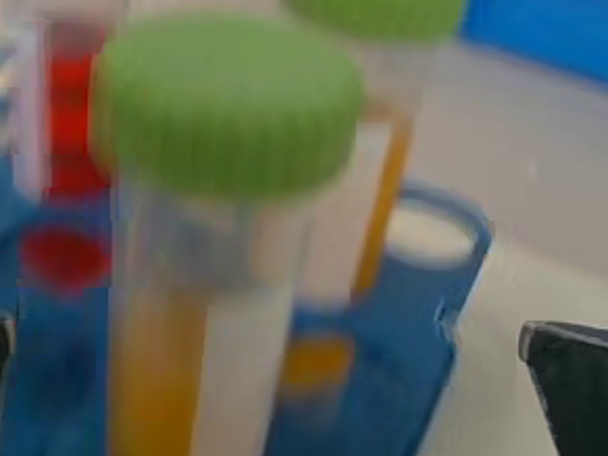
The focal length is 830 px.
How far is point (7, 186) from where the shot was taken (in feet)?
0.654

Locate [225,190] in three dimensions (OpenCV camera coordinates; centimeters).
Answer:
(-0.9, -0.4, 9.9)

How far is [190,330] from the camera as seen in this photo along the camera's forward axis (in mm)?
114

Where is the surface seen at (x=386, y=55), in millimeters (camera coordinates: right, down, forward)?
(14, -31, 150)

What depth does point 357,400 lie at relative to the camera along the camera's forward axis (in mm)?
168

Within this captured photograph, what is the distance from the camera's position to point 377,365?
0.176m

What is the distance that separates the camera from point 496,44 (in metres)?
0.412

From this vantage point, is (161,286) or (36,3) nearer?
(161,286)

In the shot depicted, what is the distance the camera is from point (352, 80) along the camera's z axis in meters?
0.107

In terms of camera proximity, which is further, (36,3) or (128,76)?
(36,3)

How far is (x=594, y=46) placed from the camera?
0.391 m

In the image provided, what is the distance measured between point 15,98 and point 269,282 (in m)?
0.107

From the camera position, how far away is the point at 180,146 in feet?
0.316

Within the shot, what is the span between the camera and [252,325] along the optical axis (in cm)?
11.6

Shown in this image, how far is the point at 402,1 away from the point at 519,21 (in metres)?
0.274

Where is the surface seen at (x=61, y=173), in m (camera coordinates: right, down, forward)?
(-0.058, -0.013, 0.192)

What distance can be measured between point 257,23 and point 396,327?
0.290ft

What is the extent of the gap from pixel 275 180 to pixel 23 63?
0.105m

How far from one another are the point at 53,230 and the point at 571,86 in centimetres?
31.9
